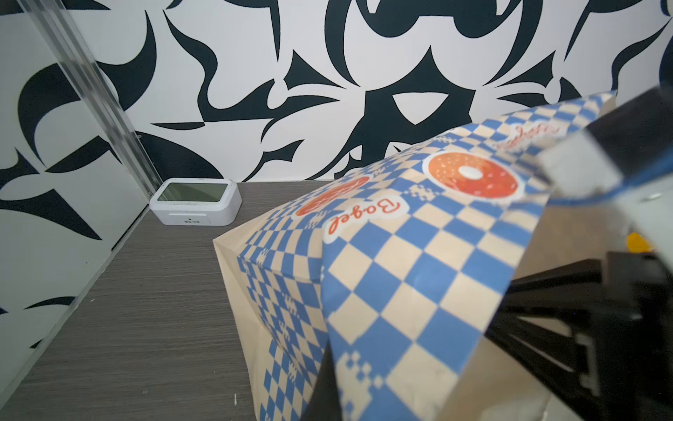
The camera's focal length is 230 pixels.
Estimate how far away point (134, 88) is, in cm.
43.2
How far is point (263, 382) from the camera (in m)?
0.18
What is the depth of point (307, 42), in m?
0.41
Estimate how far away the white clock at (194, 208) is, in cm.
41.1
